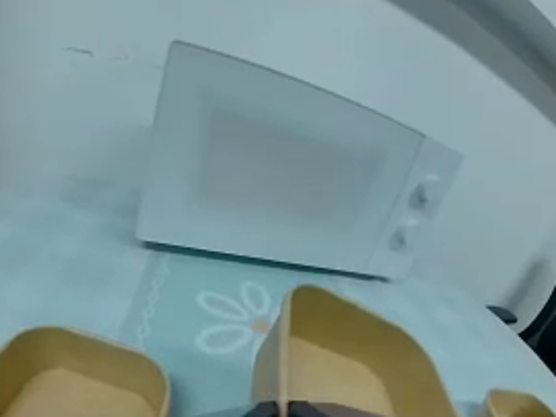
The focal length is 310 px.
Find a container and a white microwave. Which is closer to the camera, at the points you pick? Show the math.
Container: pixel (60, 391), depth ≈ 18.3 cm
White microwave: pixel (264, 166), depth ≈ 37.4 cm
Depths: 18.3 < 37.4
Answer: container
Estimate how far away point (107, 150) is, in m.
0.676
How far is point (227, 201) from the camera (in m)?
0.385
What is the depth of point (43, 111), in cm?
60.1
